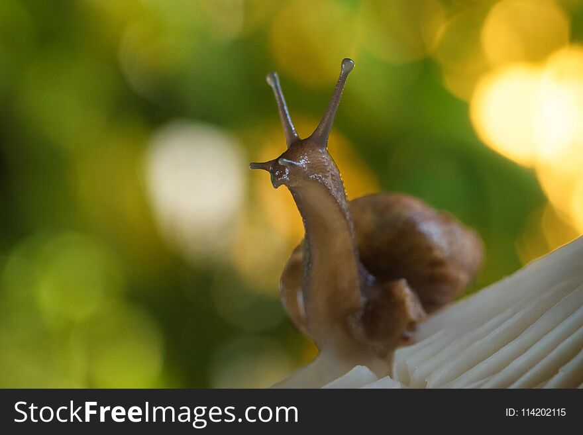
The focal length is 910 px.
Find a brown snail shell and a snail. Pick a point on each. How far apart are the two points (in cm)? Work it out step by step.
Brown snail shell: at (401, 254), depth ≈ 8.2 cm
Snail: at (361, 249), depth ≈ 8.4 cm
Difference in the image plane ≈ 0.4 cm
Depth difference = 8.4 - 8.2 = 0.2 cm
Straight-line distance = √(difference in the image plane² + depth difference²) = √(0.4² + 0.2²) = 0.4 cm
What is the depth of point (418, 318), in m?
0.077
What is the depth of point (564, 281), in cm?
6.3
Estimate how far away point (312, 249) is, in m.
0.077
